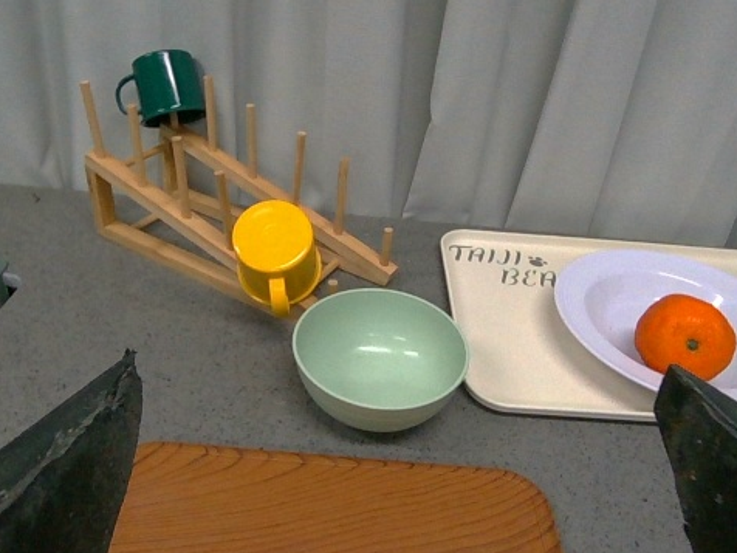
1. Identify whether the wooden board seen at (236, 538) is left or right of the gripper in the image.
left
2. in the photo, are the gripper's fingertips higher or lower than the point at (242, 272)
lower
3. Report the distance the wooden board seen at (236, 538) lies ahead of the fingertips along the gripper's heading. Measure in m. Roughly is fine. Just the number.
0.17
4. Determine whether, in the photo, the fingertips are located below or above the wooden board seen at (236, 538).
above
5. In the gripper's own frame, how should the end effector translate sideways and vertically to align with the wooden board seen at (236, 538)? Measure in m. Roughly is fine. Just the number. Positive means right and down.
(-0.07, 0.27)
